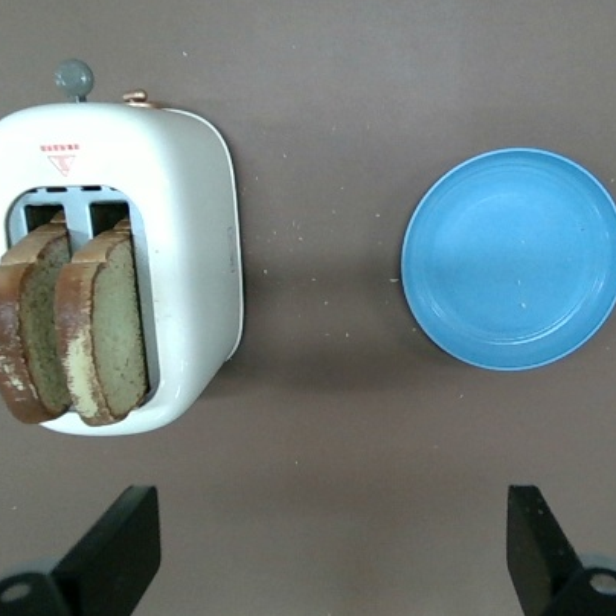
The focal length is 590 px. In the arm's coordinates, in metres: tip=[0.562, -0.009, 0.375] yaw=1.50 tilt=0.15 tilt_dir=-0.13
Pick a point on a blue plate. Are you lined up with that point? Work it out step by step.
Blue plate: at (514, 253)
Where the gripper would land: (364, 245)
Error right in the picture ≈ 0.136 m
Error up in the picture ≈ -0.009 m
Picture right, in the arm's axes = (cos(yaw), sin(yaw)) = (cos(1.50), sin(1.50)) = (0.071, 0.997)
Picture up, in the arm's axes = (-sin(yaw), cos(yaw)) = (-0.997, 0.071)
Move = error right × picture right + error up × picture up = 0.136 × (0.071, 0.997) + (-0.009) × (-0.997, 0.071) = (0.019, 0.135) m
New position = tip + move = (0.562, -0.009) + (0.019, 0.135) = (0.581, 0.126) m
Length of the move = √(0.019² + 0.135²) = 0.136 m
Lined up (within 0.02 m)? 0.136 ≥ 0.02, so no
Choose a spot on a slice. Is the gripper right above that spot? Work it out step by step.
Slice: at (20, 284)
Where the gripper would land: (364, 245)
Error right in the picture ≈ -0.182 m
Error up in the picture ≈ 0.022 m (as if seen from straight overhead; perspective puts the point's pixel below the landing spot)
Picture right, in the arm's axes = (cos(yaw), sin(yaw)) = (cos(1.50), sin(1.50)) = (0.071, 0.997)
Picture up, in the arm's axes = (-sin(yaw), cos(yaw)) = (-0.997, 0.071)
Move = error right × picture right + error up × picture up = -0.182 × (0.071, 0.997) + 0.022 × (-0.997, 0.071) = (-0.035, -0.180) m
New position = tip + move = (0.562, -0.009) + (-0.035, -0.180) = (0.527, -0.189) m
Length of the move = √((-0.035)² + (-0.180)²) = 0.183 m
Lined up (within 0.02 m)? 0.183 ≥ 0.02, so no
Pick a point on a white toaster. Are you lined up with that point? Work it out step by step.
White toaster: at (101, 162)
Where the gripper would land: (364, 245)
Error right in the picture ≈ -0.156 m
Error up in the picture ≈ 0.084 m
Picture right, in the arm's axes = (cos(yaw), sin(yaw)) = (cos(1.50), sin(1.50)) = (0.071, 0.997)
Picture up, in the arm's axes = (-sin(yaw), cos(yaw)) = (-0.997, 0.071)
Move = error right × picture right + error up × picture up = -0.156 × (0.071, 0.997) + 0.084 × (-0.997, 0.071) = (-0.095, -0.150) m
New position = tip + move = (0.562, -0.009) + (-0.095, -0.150) = (0.467, -0.159) m
Length of the move = √((-0.095)² + (-0.150)²) = 0.178 m
Lined up (within 0.02 m)? 0.178 ≥ 0.02, so no
